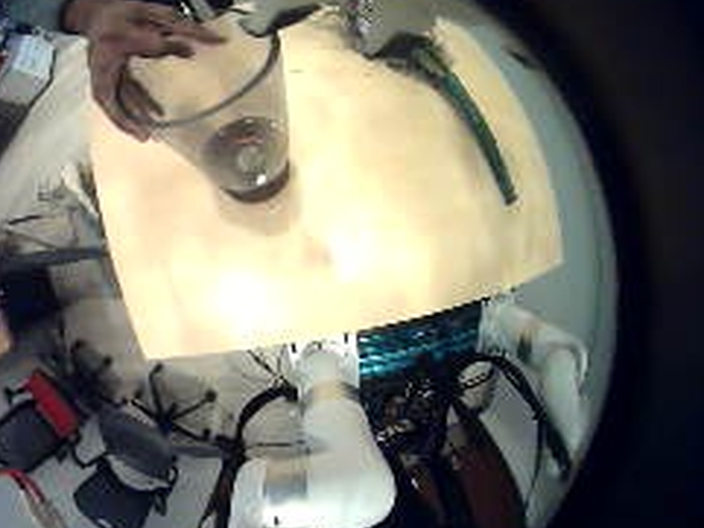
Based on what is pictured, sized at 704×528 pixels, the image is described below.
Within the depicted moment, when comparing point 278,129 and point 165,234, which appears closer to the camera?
point 278,129

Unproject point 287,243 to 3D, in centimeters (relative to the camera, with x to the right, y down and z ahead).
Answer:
(-10.0, -3.5, 35.1)

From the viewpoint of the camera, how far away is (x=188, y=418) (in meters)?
0.959

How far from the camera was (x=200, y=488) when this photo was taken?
69.0 cm

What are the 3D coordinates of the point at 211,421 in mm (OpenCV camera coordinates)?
(-788, 1053, 992)

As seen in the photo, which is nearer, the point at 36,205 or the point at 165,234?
the point at 165,234

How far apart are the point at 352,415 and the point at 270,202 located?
1.085 ft

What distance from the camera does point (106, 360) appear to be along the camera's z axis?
0.701 m

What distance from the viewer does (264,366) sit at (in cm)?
59.1

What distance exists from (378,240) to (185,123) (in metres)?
0.331

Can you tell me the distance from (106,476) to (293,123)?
1.583 metres

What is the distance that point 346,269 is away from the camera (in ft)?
1.253

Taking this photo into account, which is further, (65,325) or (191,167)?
(65,325)

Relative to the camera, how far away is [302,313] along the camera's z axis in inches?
14.48

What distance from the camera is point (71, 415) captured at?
29.5 centimetres

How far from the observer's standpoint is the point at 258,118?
0.124 metres

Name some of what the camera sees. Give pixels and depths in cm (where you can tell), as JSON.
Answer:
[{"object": "table", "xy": [343, 246], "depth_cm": 37.7}, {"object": "vase", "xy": [226, 115], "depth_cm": 10.3}, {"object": "stem", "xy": [483, 135]}]

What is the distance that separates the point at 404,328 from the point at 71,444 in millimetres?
1890
